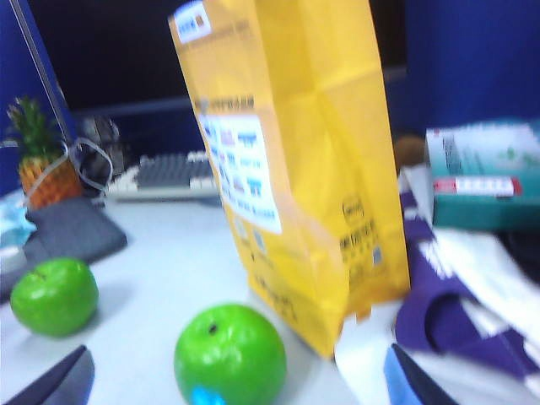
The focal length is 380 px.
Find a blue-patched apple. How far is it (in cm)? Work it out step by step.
Pixel: (229, 355)
Edges: (175, 353), (284, 353)
Apparent size = 284 − 175 = 109 px
Physical size ≈ 7.9 cm
Distance from the camera = focal length × physical size / apparent size = 380 × 7.9 / 109 = 27.5 cm
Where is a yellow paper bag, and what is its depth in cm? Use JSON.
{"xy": [295, 161], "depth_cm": 25.6}
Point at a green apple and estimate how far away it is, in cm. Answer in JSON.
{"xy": [53, 295], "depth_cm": 38.1}
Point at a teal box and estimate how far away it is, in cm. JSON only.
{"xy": [485, 173], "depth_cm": 36.0}
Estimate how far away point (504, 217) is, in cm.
33.3
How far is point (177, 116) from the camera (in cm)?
82.7
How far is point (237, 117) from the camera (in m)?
0.271
